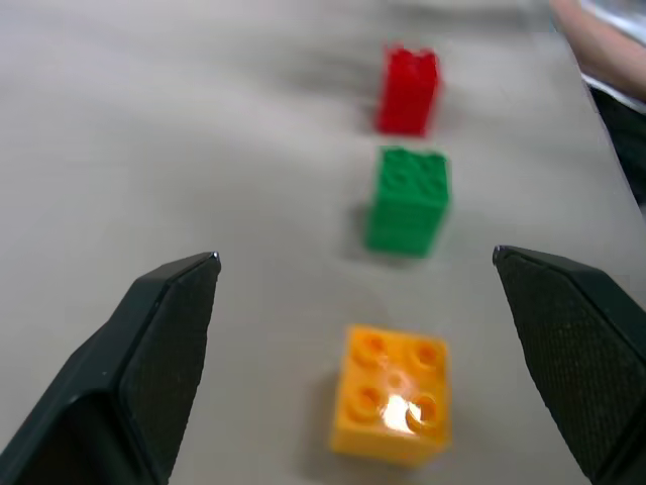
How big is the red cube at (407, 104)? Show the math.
Physical size ≈ 4.3 cm
Edges: (403, 134), (415, 54)
Size in pixels = √((415 - 403)² + (134 - 54)²) = 81 px
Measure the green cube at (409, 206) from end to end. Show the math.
Physical size ≈ 4.5 cm
Edges: (400, 253), (420, 153)
Size in pixels = √((420 - 400)² + (253 - 153)²) = 102 px
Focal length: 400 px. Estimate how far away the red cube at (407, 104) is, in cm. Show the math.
Depth = focal length · physical size / size in pixels = 400 · 4.3 / 81 = 21.2 cm
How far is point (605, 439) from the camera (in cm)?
6.3
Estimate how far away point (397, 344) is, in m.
0.124
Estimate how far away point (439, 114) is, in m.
0.246
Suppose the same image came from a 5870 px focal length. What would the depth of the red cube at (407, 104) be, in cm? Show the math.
Depth = focal length · physical size / size in pixels = 5870 · 4.3 / 81 = 311.6 cm
